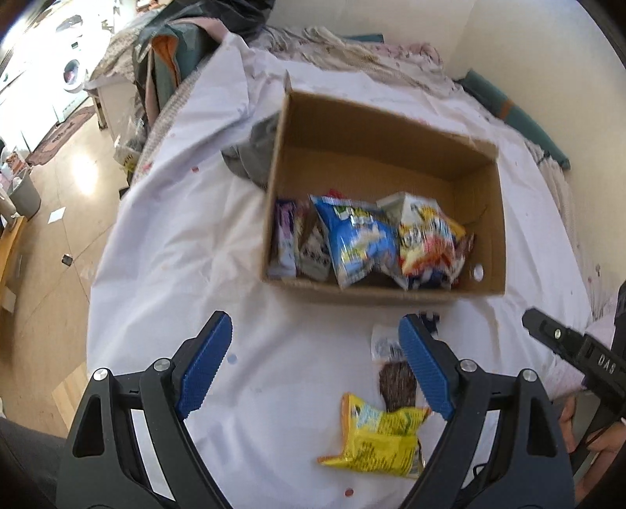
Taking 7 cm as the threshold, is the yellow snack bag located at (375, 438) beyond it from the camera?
Yes.
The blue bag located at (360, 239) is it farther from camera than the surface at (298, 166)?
No.
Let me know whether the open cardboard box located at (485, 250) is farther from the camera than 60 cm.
No.
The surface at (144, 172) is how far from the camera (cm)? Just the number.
30.9
